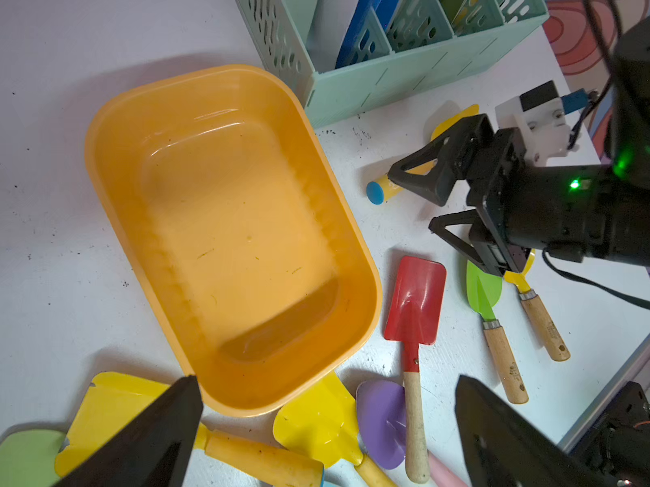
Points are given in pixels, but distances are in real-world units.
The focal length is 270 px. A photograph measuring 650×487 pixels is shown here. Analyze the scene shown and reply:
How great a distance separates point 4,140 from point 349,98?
11.81 inches

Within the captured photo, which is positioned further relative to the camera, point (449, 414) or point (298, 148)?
point (449, 414)

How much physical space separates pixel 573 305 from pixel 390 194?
13.43 inches

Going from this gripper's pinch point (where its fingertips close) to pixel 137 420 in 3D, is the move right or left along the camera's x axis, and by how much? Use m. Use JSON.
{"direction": "left", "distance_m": 0.050}

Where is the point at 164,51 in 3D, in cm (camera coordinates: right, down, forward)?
(-16.0, -17.9, 26.8)

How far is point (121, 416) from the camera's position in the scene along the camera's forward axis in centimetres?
21.8

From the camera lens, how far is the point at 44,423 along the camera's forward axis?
8.37 inches

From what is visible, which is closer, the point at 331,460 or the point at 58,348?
the point at 58,348

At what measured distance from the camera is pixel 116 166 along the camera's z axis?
0.709ft

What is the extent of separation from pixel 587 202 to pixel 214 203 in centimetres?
29.0

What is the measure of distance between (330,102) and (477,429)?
0.258 metres

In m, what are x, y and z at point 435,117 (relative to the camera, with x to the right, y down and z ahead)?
(0.148, -0.160, 0.364)

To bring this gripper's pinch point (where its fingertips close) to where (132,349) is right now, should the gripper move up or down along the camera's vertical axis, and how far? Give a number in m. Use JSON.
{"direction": "down", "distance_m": 0.036}

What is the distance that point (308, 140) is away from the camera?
0.240 meters

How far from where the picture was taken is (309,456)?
26.3 cm

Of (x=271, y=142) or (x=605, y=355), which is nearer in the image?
(x=271, y=142)

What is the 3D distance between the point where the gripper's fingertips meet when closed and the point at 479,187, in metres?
0.170

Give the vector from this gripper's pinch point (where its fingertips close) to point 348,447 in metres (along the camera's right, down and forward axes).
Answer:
(0.023, 0.143, 0.180)

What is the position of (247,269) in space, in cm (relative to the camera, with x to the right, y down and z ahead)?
(-7.6, 2.4, 26.7)

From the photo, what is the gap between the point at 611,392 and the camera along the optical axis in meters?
0.409

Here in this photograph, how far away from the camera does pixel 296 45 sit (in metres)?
0.221

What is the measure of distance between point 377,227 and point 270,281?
0.136m

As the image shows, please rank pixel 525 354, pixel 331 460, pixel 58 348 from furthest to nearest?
pixel 525 354
pixel 331 460
pixel 58 348

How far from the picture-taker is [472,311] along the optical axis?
35.1cm

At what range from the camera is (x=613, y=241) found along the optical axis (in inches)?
6.64

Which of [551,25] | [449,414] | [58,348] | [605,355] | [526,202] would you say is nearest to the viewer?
[526,202]

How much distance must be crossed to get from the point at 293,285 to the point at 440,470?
0.832ft
